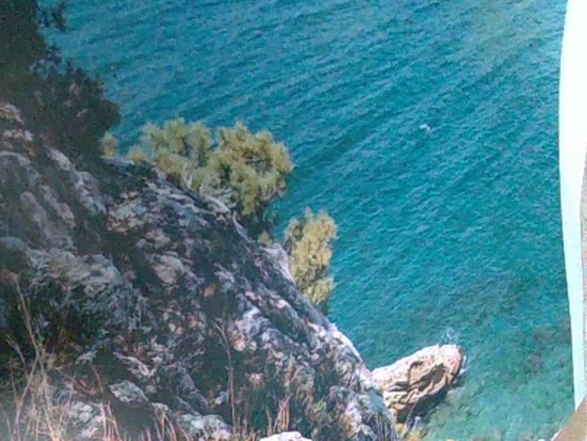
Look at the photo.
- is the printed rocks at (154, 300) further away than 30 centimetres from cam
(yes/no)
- No
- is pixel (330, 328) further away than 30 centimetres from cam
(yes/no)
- No
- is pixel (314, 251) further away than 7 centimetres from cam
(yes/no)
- Yes
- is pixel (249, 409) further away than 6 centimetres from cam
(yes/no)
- Yes
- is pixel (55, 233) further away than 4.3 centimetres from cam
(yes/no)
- Yes
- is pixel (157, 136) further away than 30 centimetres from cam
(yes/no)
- No
